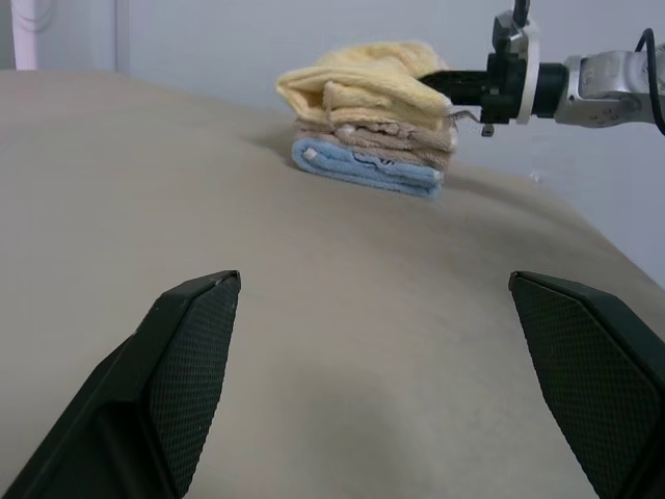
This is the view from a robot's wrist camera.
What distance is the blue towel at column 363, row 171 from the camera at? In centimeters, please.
39.1 centimeters.
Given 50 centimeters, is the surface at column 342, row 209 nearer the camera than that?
Yes.
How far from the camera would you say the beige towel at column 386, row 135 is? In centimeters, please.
38.3 centimeters.
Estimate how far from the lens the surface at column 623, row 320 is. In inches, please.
2.8 inches.
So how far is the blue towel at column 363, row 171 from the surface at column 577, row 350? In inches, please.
13.0 inches.
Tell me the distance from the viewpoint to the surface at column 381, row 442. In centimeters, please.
13.4 centimeters.
